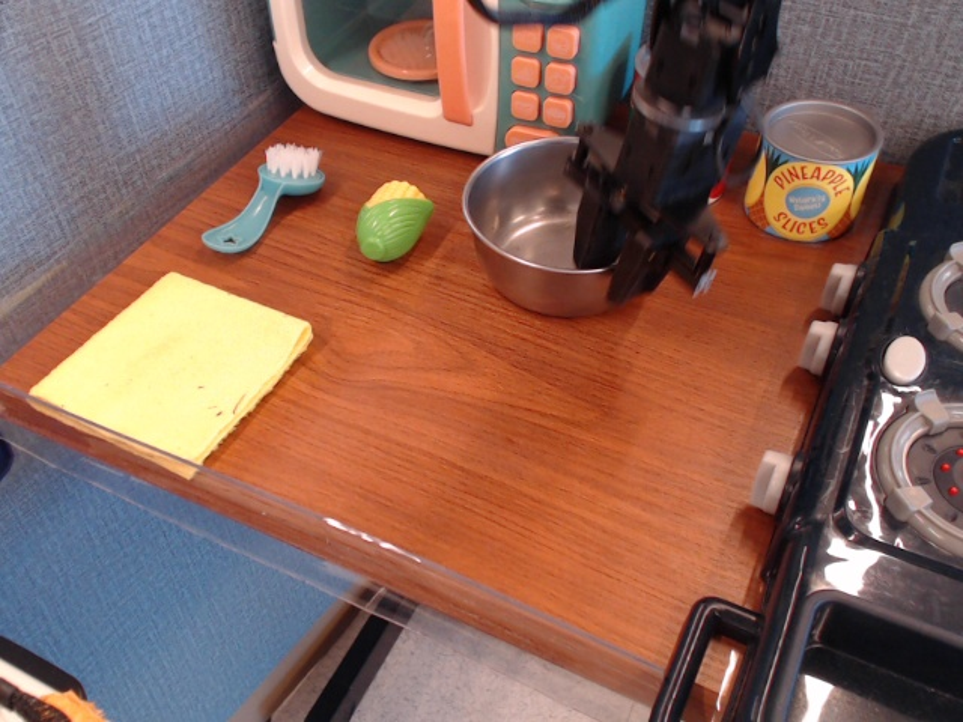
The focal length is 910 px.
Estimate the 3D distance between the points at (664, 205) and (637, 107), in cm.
4.8
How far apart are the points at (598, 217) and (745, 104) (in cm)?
8.7
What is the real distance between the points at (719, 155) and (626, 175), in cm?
4.3
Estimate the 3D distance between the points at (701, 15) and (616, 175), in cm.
8.2
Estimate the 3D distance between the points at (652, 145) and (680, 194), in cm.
3.2
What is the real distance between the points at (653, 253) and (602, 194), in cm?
4.2
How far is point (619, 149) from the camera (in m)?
0.439
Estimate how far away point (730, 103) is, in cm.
40.0
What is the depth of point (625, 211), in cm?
44.2
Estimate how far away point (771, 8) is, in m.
0.351
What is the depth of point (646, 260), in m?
0.427
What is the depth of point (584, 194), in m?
0.449
